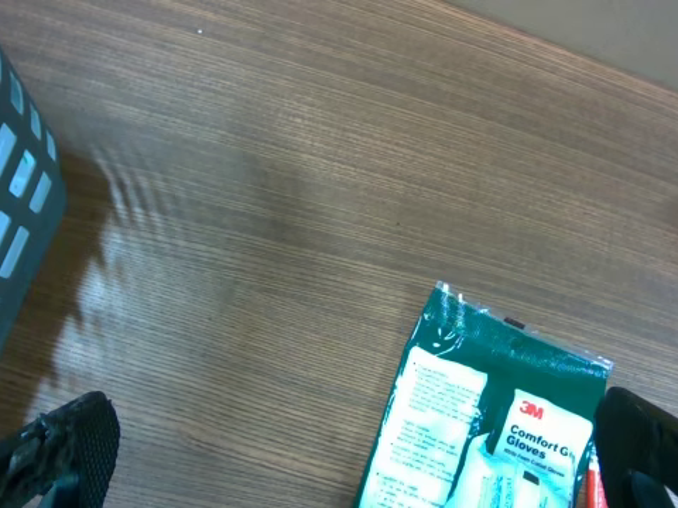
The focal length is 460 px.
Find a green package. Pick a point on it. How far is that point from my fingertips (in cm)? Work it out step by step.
Where the fingertips would meet: at (352, 417), depth: about 9.5 cm
Green package: at (483, 442), depth: about 28.1 cm
Forward = object depth - fingertip depth = 28.1 - 9.5 = 18.6 cm
Right of the fingertips: about 7.9 cm
Down from the fingertips: about 8.1 cm
Straight-line distance = sqrt(forward^2 + right^2 + down^2) = sqrt(18.6^2 + 7.9^2 + 8.1^2) = 21.8 cm
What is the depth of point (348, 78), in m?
0.36
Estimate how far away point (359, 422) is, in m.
0.29
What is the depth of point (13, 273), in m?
0.24
